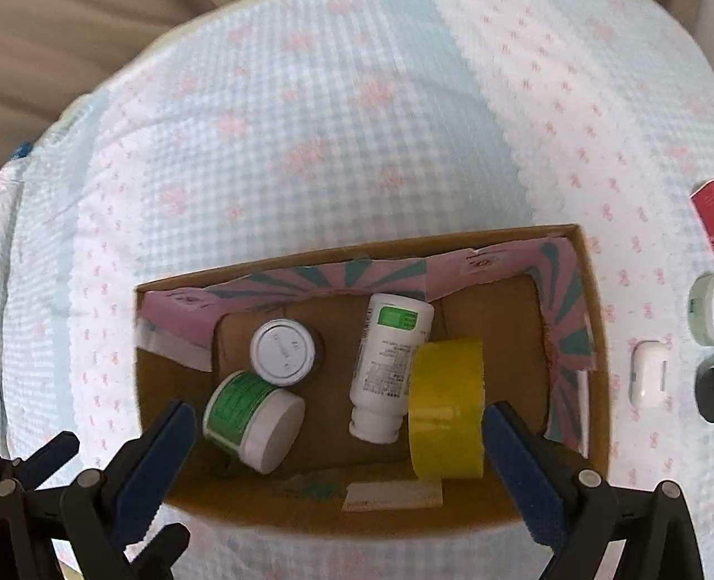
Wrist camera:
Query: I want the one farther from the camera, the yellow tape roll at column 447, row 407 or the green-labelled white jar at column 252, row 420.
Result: green-labelled white jar
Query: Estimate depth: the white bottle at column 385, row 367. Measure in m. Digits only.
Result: 0.221
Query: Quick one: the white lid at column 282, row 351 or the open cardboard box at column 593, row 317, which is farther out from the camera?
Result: white lid
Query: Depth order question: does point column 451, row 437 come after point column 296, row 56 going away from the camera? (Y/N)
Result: N
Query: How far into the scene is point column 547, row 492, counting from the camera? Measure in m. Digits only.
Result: 0.063
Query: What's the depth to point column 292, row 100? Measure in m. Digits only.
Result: 0.332
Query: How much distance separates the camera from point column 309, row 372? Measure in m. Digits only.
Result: 0.244
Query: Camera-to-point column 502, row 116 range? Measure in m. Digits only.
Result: 0.277
